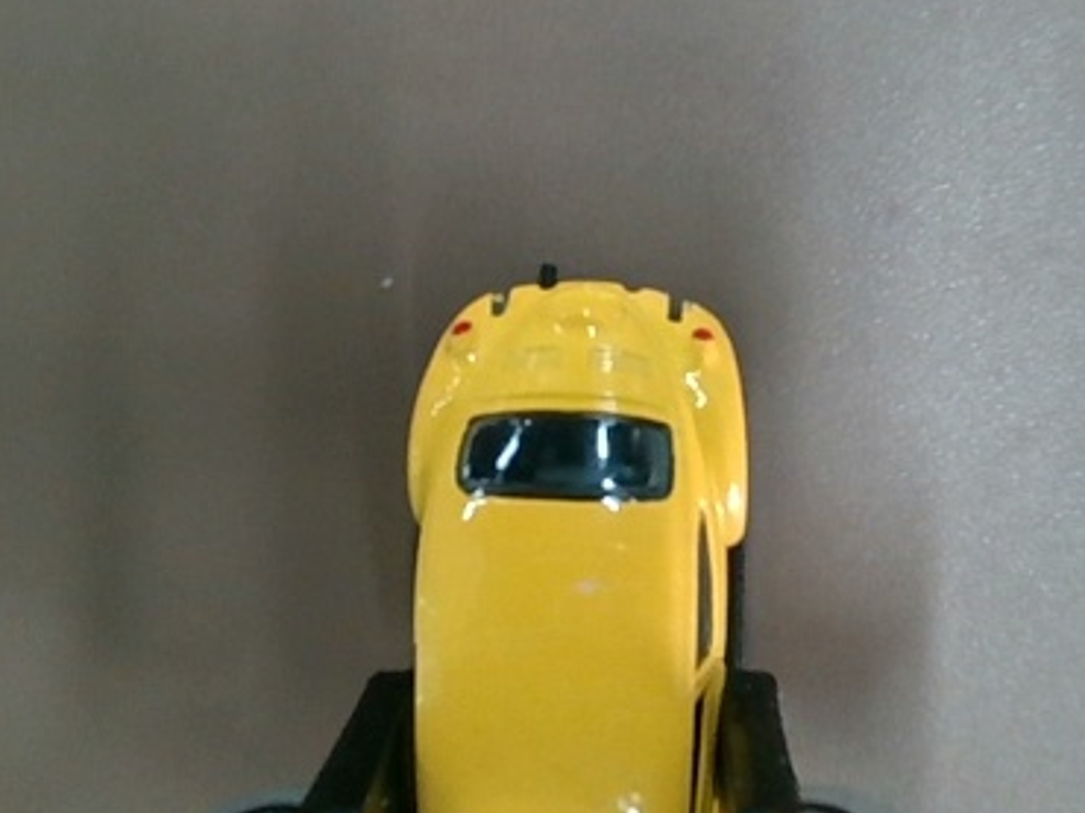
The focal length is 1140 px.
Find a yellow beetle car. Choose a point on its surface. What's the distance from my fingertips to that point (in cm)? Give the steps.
Where the fingertips would meet: at (568, 733), depth ~ 16.4 cm
Yellow beetle car: at (582, 421), depth ~ 12.6 cm
Forward = object depth - fingertip depth = 12.6 - 16.4 = -3.8 cm
Right of the fingertips ~ 0.4 cm
Down from the fingertips ~ -4.9 cm
Total distance = sqrt(forward**2 + right**2 + down**2) = sqrt((-3.8)**2 + 0.4**2 + (-4.9)**2) = 6.2 cm
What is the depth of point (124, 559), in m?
0.170
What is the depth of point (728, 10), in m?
0.159
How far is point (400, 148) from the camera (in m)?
0.164
